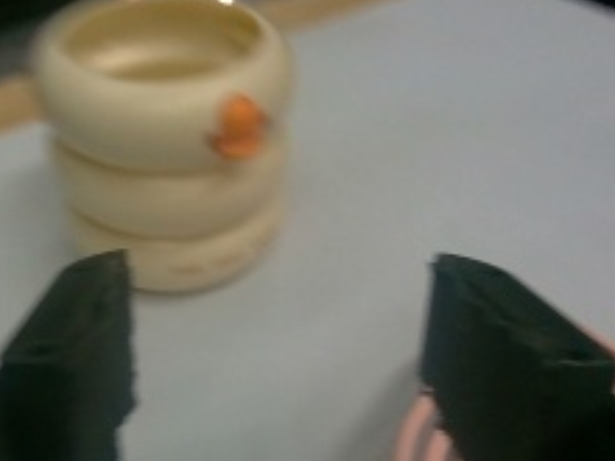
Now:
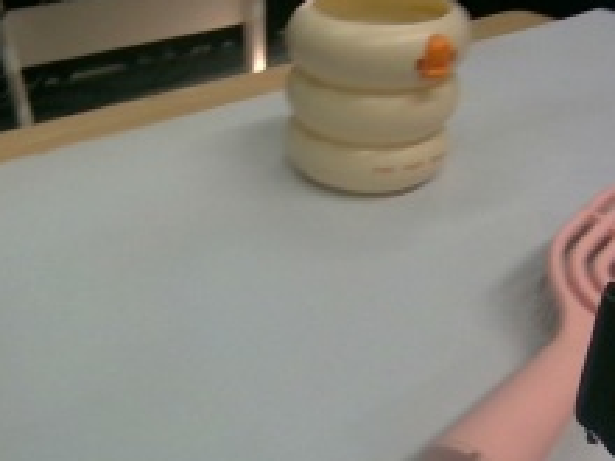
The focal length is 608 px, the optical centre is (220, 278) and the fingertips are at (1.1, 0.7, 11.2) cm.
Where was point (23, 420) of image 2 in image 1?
out of view
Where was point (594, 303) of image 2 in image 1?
out of view
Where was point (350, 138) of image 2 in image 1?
[138, 229]
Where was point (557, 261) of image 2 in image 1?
out of view
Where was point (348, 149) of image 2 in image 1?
[138, 241]
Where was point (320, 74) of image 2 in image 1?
[82, 150]
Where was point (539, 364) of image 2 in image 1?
out of view
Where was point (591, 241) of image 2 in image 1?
[445, 446]
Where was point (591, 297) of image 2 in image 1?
out of view
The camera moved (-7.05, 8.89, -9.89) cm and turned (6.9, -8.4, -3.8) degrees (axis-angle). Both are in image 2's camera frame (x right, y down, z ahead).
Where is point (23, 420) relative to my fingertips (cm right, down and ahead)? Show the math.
Same point in image 1: out of view, so can't triangulate
Depth by eye ≈ 24.4 cm
Right of the camera = (x - centre x) * depth / focal length = (23 - 220) * 24.4 / 608 = -7.9 cm
Down from the camera = (y - centre y) * depth / focal length = (420 - 278) * 24.4 / 608 = 5.7 cm
From the fingertips = (right, down, depth) - fingertips = (-7.9, 5.7, 24.4) - (1.1, 0.7, 11.2) = (-9.0, 5.0, 13.2) cm
Between the fingers? no
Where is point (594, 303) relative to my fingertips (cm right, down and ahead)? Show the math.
Same point in image 1: out of view, so can't triangulate
Depth by eye ≈ 24.3 cm
Right of the camera ≈ 15.1 cm
Down from the camera ≈ 1.0 cm
From the fingertips = (right, down, depth) - fingertips = (15.1, 1.0, 24.3) - (1.1, 0.7, 11.2) = (14.0, 0.3, 13.1) cm
Between the fingers? no
